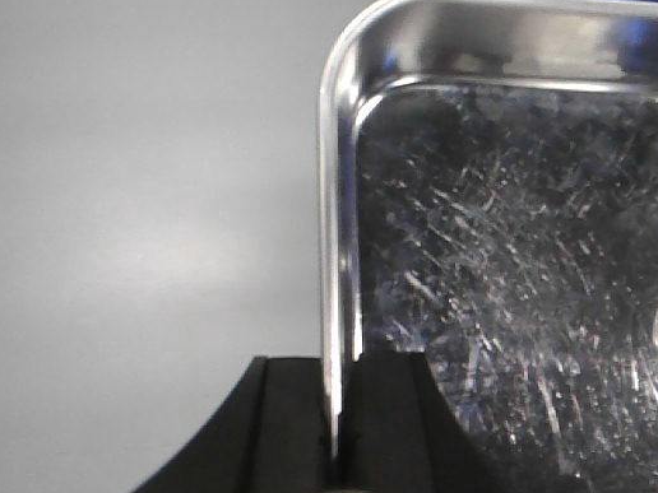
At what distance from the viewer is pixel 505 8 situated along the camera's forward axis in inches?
4.92

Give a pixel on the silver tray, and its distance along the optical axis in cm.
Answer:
(545, 278), 15.0 cm

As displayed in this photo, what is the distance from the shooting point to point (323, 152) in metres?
0.144

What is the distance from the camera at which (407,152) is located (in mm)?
147

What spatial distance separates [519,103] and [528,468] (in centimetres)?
8.4

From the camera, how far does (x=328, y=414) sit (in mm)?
99

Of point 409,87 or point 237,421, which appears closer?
point 237,421

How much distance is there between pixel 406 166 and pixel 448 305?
3.3 centimetres

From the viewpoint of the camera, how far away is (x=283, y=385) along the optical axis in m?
0.103

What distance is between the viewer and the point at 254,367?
0.109 meters

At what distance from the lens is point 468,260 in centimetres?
14.7

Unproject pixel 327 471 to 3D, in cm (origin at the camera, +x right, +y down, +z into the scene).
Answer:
(0.0, 3.1, 8.9)

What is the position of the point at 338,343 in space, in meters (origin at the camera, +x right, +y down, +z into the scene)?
(0.002, 0.018, 0.117)

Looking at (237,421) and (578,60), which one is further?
(578,60)

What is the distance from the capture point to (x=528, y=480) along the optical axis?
14.6 centimetres

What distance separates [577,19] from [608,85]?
2.4 centimetres
